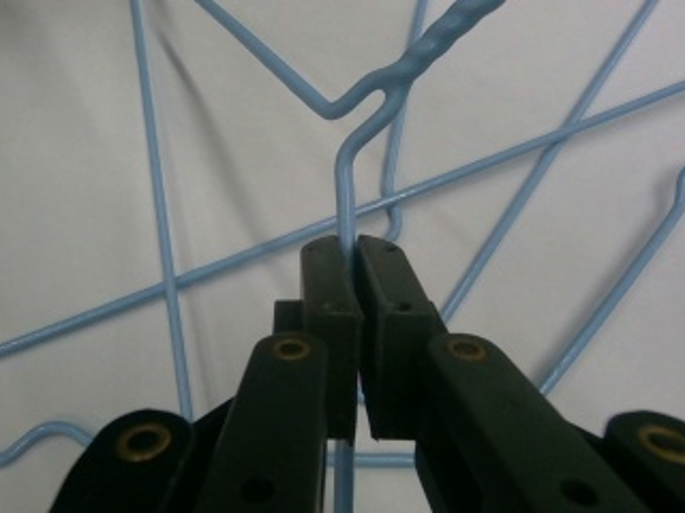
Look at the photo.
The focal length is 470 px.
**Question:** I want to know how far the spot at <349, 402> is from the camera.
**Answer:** 7.9 cm

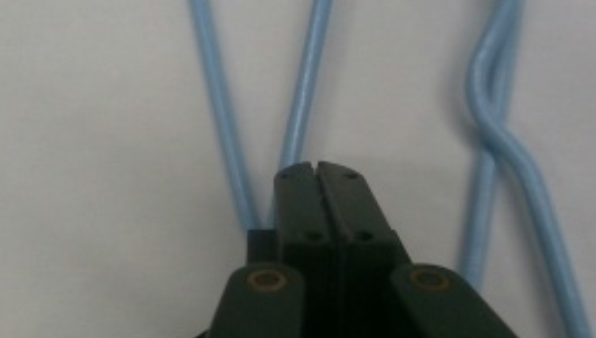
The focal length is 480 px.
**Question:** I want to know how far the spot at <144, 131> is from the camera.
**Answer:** 12.1 cm

